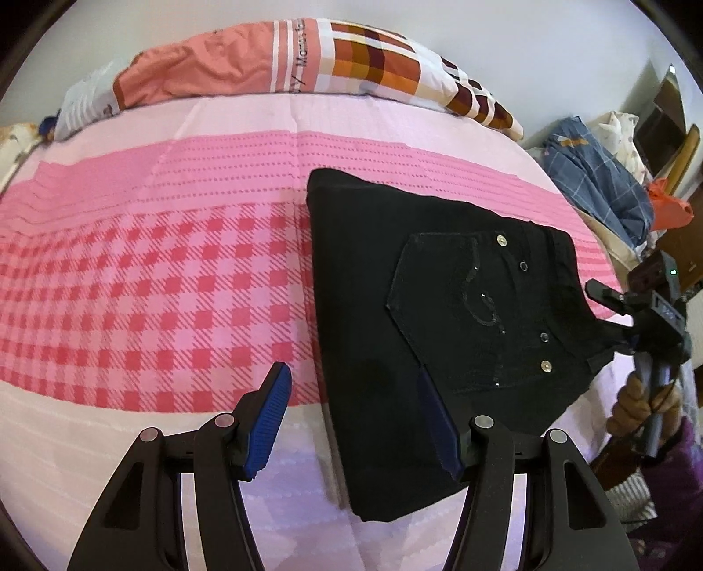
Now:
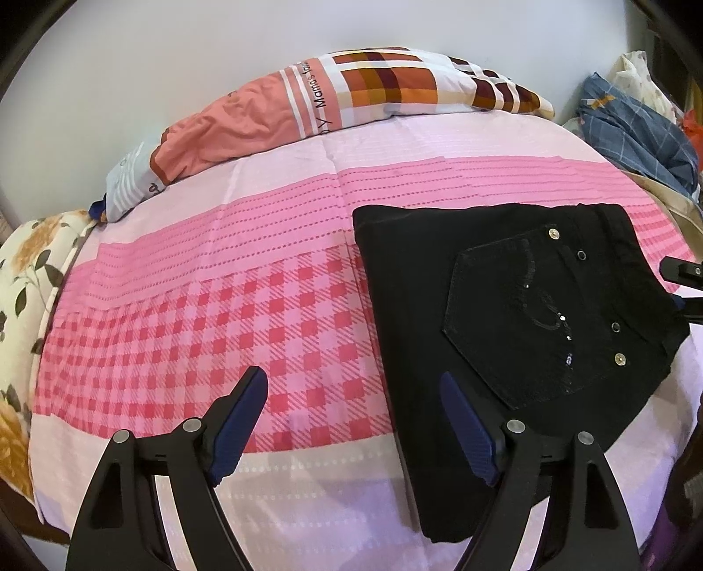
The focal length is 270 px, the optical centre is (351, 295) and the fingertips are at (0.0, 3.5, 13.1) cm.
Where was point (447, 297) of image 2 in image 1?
[393, 275]
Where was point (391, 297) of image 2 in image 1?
[338, 264]
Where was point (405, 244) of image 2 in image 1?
[359, 213]
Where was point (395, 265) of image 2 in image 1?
[345, 232]
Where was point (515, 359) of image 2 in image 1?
[453, 346]
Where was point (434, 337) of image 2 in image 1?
[377, 311]
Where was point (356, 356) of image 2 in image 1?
[288, 318]
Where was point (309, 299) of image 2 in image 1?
[246, 251]
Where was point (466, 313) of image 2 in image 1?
[411, 293]
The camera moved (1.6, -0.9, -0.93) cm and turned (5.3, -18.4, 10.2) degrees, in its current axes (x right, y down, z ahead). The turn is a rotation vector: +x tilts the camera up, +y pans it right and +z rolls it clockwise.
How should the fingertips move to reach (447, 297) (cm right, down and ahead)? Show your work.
In image 1: (393, 275)
Lens distortion: too large to triangulate
Depth: about 16.2 cm
Right of the camera: about 6.0 cm
Down from the camera: about 0.1 cm
Offset = (right, down, depth) - fingertips = (6.0, 0.1, 16.2) - (0.0, 3.5, 13.1) = (6.0, -3.4, 3.1) cm
Between the fingers? no
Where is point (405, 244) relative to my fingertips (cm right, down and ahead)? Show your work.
In image 1: (359, 213)
Lens distortion: too large to triangulate
Depth: about 18.7 cm
Right of the camera: about 3.8 cm
Down from the camera: about -3.7 cm
Offset = (right, down, depth) - fingertips = (3.8, -3.7, 18.7) - (0.0, 3.5, 13.1) = (3.8, -7.2, 5.6) cm
Between the fingers? no
